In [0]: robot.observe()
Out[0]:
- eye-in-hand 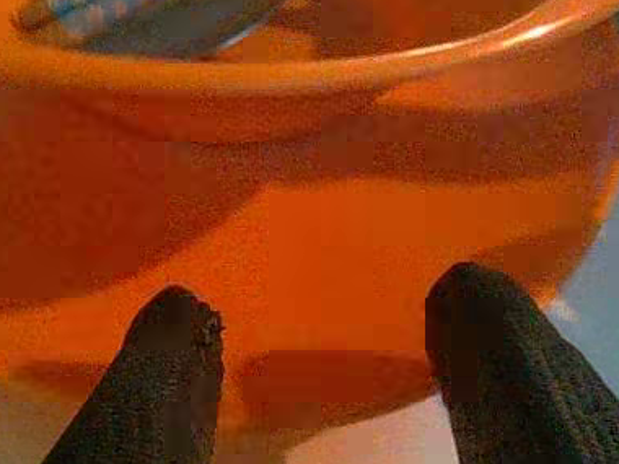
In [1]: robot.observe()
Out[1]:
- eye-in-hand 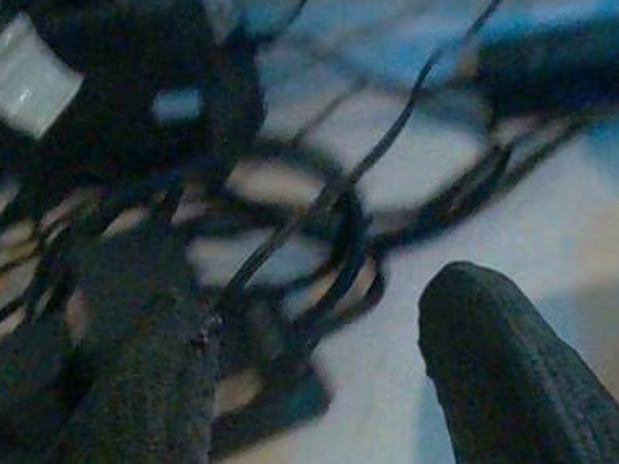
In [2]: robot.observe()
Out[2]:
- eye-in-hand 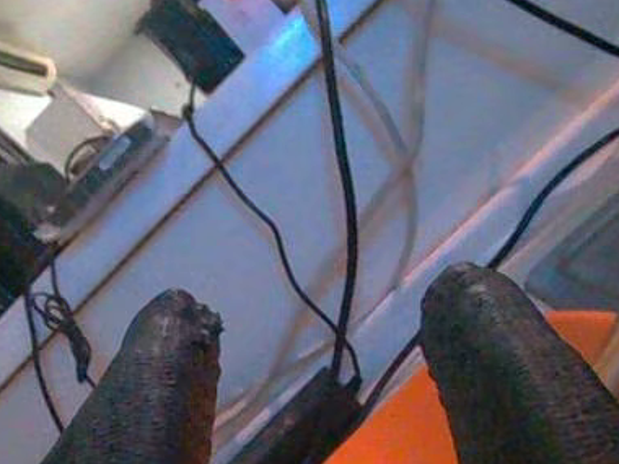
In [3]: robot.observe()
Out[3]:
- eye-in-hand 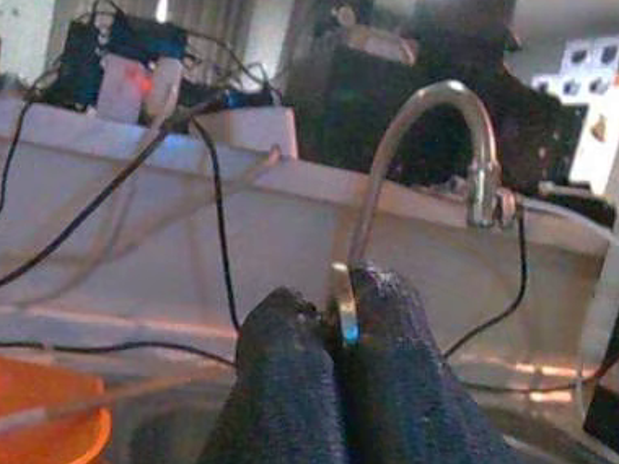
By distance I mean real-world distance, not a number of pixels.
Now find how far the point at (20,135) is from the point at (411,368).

0.590 m

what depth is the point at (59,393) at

0.425 m

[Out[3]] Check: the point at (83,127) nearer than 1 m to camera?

yes

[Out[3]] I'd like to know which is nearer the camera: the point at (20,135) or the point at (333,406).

the point at (333,406)

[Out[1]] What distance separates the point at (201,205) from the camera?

0.348 m

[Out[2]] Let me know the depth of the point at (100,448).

0.063 m

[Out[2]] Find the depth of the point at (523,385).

0.071 m

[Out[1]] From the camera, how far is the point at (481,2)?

0.388 m

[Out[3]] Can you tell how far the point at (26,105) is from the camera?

0.583 m

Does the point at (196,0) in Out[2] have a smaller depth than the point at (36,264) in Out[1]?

no

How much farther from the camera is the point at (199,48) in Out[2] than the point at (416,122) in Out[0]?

0.354 m

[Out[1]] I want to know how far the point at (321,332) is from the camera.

0.266 m

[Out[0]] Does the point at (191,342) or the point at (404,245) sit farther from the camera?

the point at (404,245)

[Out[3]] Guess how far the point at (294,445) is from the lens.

0.063 m

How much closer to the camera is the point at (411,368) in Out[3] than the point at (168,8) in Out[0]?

0.076 m

